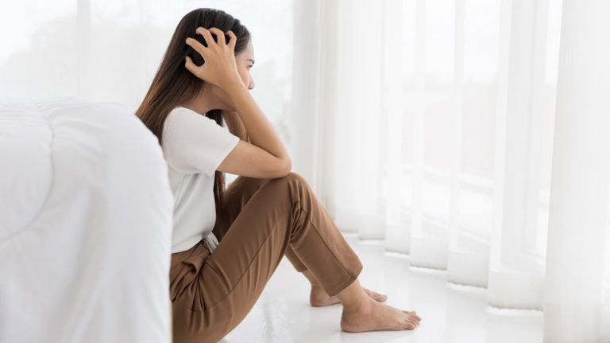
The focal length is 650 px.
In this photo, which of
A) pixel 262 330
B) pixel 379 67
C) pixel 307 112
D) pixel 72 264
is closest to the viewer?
pixel 72 264

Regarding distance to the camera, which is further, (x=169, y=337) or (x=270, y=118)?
(x=270, y=118)

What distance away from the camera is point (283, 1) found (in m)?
3.58

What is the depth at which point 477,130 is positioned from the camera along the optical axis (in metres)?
2.10

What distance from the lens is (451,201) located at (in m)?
2.16

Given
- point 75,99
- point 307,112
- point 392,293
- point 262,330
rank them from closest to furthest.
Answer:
point 75,99, point 262,330, point 392,293, point 307,112

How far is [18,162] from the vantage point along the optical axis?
0.87 meters

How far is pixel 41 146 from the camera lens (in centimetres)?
90

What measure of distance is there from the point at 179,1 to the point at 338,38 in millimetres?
910

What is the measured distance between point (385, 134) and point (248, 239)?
1555 mm

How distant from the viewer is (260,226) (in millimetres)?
1465

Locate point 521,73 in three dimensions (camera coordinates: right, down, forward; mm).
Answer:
(621, -280, 1865)

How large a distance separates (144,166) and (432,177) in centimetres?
164

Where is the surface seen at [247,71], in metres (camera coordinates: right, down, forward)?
(-0.14, -0.25, 1.62)

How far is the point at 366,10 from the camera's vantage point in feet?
9.57

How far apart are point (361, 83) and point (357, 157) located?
34 centimetres

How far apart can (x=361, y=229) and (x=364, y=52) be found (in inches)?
31.5

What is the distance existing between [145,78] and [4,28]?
2.54ft

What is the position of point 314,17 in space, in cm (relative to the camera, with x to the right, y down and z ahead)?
(5, -81, 343)

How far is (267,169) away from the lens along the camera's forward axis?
150 centimetres

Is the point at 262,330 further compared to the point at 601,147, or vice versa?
the point at 262,330

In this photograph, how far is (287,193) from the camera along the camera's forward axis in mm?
1516

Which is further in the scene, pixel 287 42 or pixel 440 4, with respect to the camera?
pixel 287 42
